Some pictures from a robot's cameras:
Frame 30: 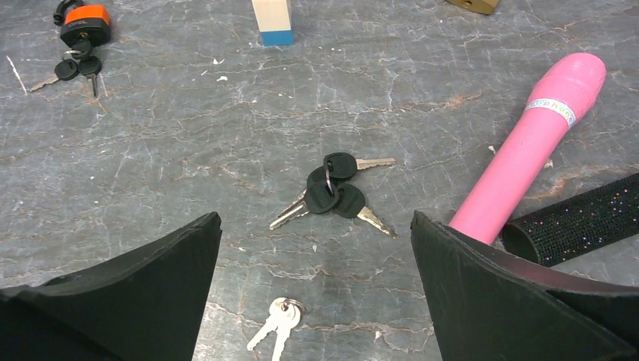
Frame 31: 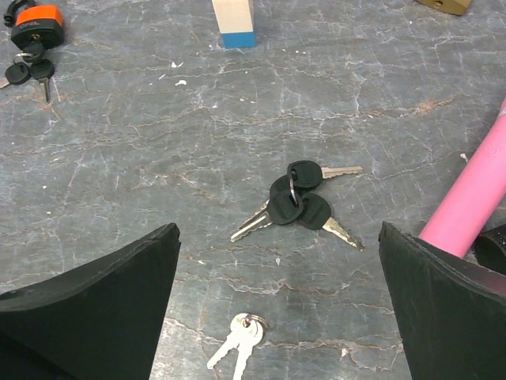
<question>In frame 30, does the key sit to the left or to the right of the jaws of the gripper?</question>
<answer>left</answer>
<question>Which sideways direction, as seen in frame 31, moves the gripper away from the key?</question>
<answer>right</answer>
